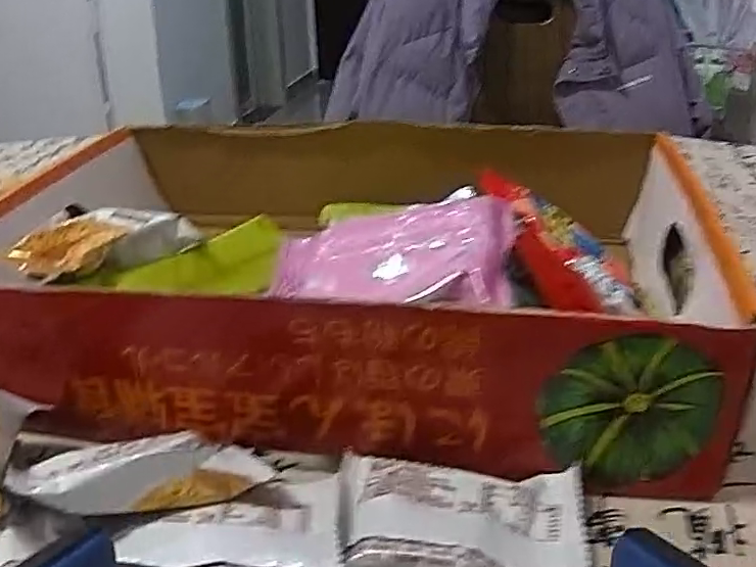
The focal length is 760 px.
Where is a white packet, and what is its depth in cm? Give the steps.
Position in the image: (434, 536)
Edge pixels: (347, 537), (588, 550)
Apparent span = sqrt((588 - 347)^2 + (550 - 537)^2) = 241 px
Real span ≈ 7.1 cm
Depth = focal length * real span / apparent span = 760 * 7.1 / 241 = 22.4 cm
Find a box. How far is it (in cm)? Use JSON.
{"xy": [514, 393], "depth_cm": 23.3}
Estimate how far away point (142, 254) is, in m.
0.30
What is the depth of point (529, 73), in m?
1.15
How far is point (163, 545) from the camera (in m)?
0.21
